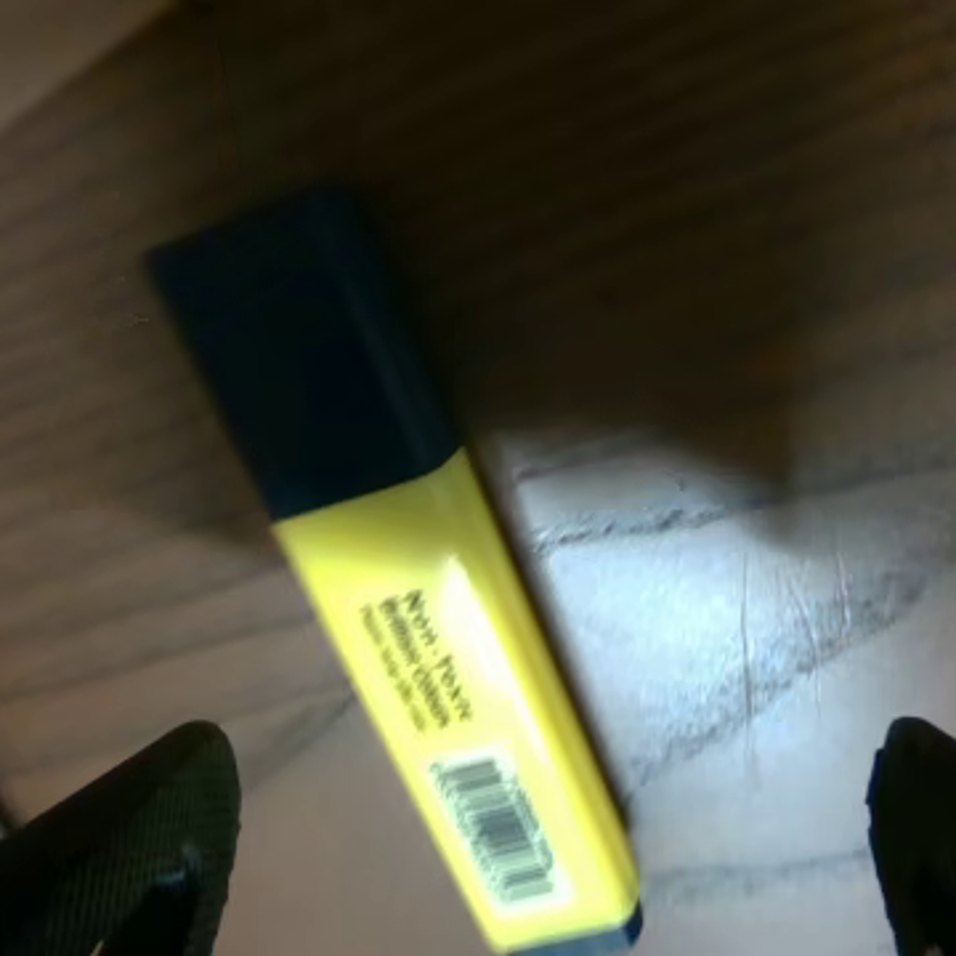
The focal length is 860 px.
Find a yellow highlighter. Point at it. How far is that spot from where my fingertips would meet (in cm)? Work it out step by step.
Where the fingertips would meet: at (545, 790), depth ≈ 9.5 cm
Yellow highlighter: at (274, 280), depth ≈ 9.1 cm
Forward = object depth - fingertip depth = 9.1 - 9.5 = -0.4 cm
Right of the fingertips ≈ -2.9 cm
Down from the fingertips ≈ -5.5 cm
Total distance = sqrt(forward^2 + right^2 + down^2) = sqrt((-0.4)^2 + (-2.9)^2 + (-5.5)^2) = 6.2 cm
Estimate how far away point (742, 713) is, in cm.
12.7
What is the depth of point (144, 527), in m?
0.120
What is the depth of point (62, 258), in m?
0.107
